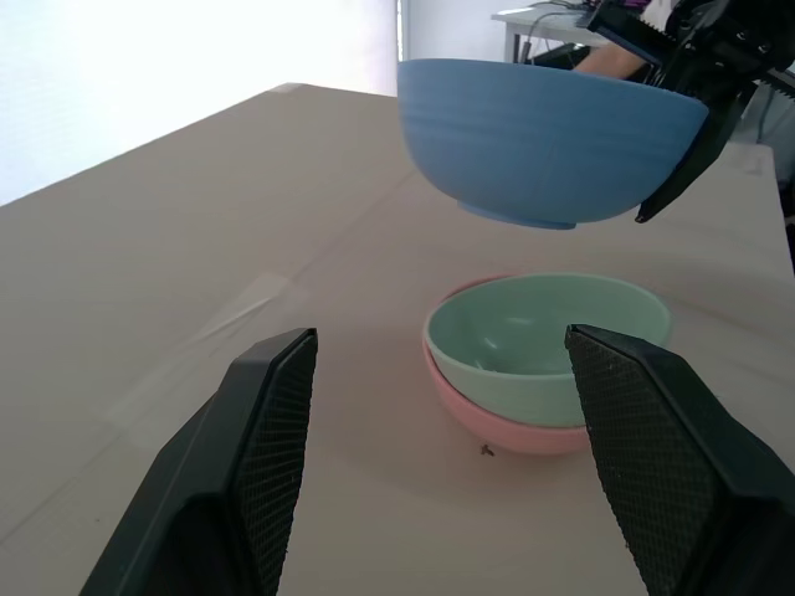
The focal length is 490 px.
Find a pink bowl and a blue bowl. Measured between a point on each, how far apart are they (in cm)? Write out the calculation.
Pink bowl: pixel (517, 437), depth ≈ 24.1 cm
Blue bowl: pixel (534, 145), depth ≈ 19.7 cm
Gap across the image ≈ 13.1 cm
Depth gap = 24.1 − 19.7 = 4.4 cm
Distance = √(gap across the image² + depth gap²) = √(13.1² + 4.4²) = 13.8 cm
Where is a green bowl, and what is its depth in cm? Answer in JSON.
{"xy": [495, 335], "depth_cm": 31.7}
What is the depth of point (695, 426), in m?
0.063
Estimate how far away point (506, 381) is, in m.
0.220
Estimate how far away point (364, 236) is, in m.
0.474
